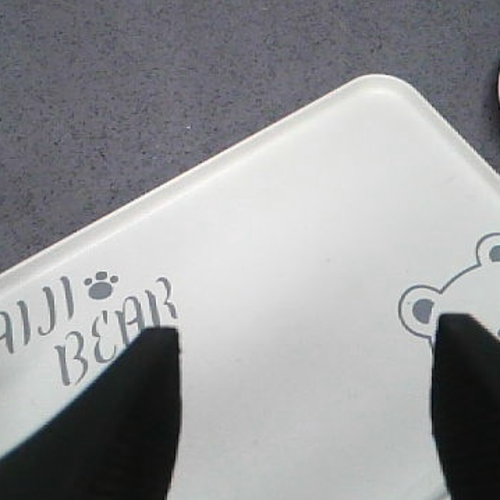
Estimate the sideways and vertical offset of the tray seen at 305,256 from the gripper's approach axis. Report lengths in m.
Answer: 0.007 m right / 0.134 m down.
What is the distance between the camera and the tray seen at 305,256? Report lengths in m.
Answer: 0.453 m.
